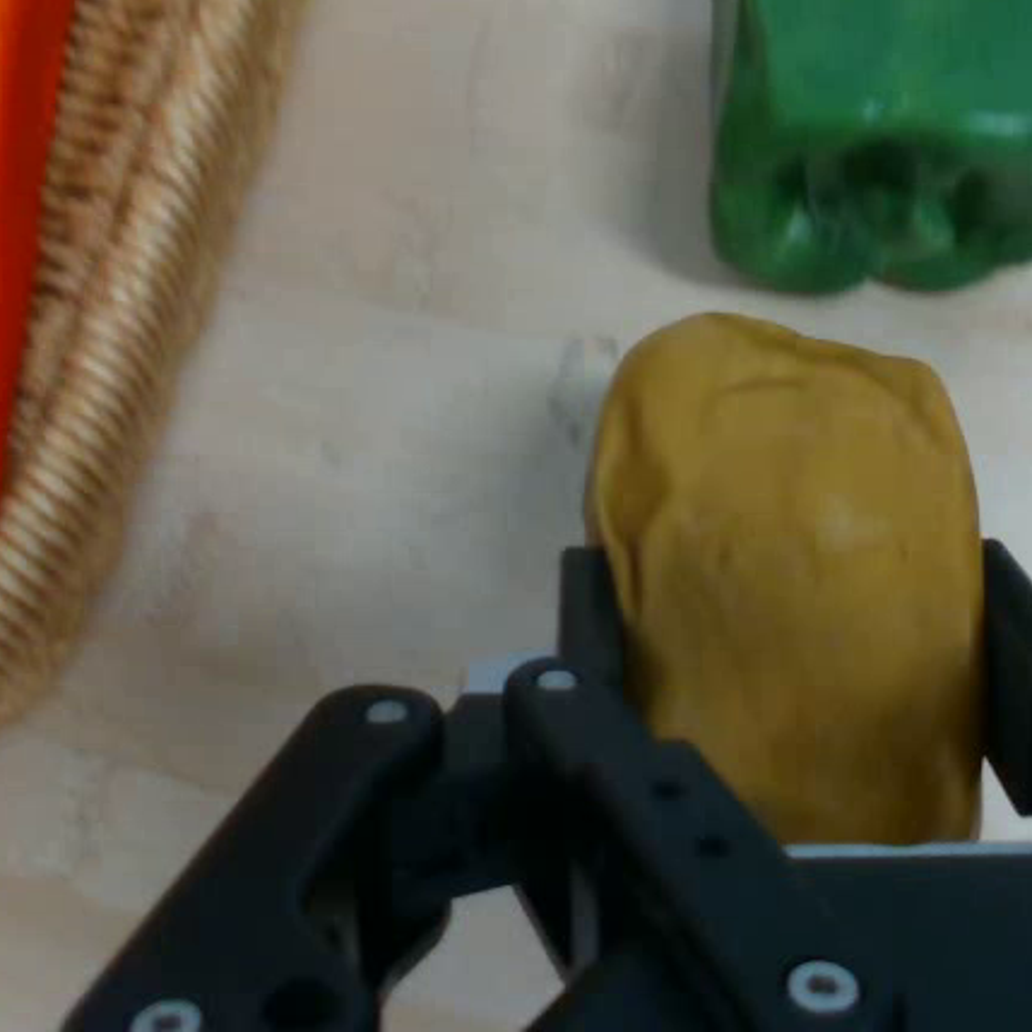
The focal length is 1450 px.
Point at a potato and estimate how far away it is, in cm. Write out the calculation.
Position in the image: (787, 561)
Edges: (614, 578), (982, 578)
Size in the image = 982 - 614 = 368 px
Actual size ≈ 4.5 cm
Distance = focal length * actual size / size in the image = 1450 * 4.5 / 368 = 17.7 cm
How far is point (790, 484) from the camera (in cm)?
18.0
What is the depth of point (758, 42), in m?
0.24
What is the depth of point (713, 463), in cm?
18.3
